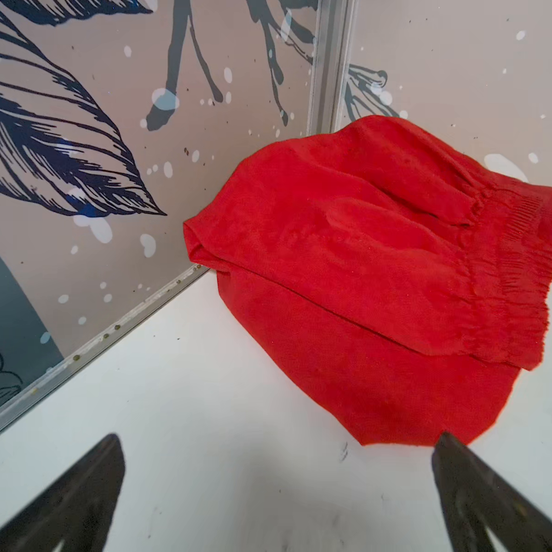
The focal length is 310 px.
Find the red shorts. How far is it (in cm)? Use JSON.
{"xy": [362, 267], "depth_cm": 20.4}
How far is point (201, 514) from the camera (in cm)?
17.2
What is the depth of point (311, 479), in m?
0.187
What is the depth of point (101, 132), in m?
0.251
